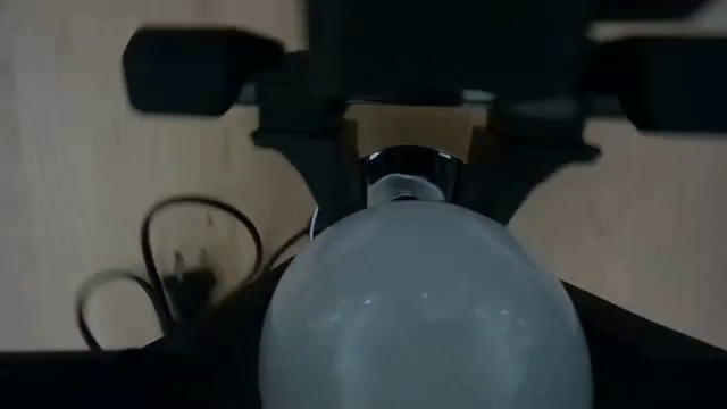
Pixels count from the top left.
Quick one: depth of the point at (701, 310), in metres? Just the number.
0.183
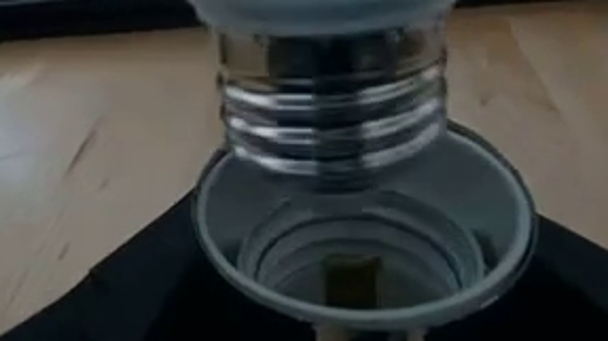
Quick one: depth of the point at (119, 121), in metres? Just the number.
0.266
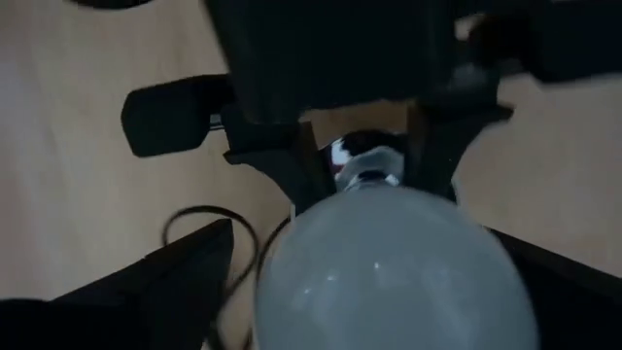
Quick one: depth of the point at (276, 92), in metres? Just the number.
0.063
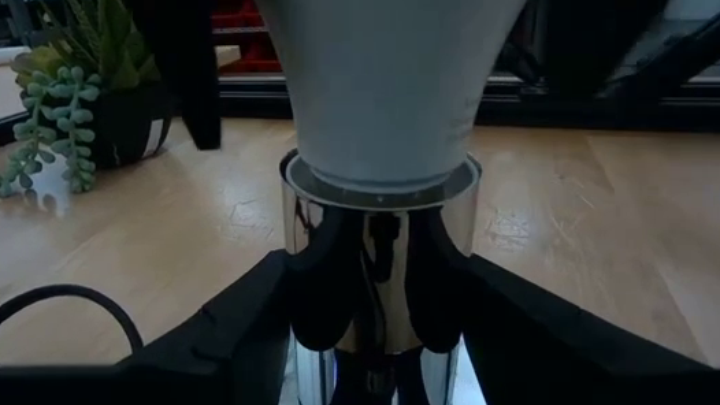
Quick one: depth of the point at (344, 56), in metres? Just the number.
0.072
